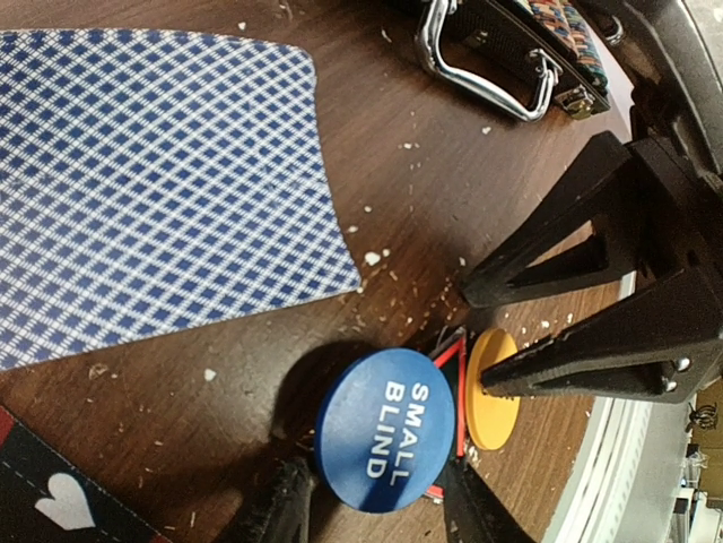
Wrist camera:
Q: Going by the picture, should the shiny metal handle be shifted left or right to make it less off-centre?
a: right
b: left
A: b: left
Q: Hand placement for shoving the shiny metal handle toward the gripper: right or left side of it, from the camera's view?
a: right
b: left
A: a: right
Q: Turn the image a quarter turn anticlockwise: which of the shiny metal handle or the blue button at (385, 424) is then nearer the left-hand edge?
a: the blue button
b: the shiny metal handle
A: b: the shiny metal handle
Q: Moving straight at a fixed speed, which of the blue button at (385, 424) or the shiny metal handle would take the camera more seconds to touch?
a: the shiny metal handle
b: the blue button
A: a: the shiny metal handle
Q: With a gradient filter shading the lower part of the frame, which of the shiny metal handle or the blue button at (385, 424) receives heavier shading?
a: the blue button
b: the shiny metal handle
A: a: the blue button
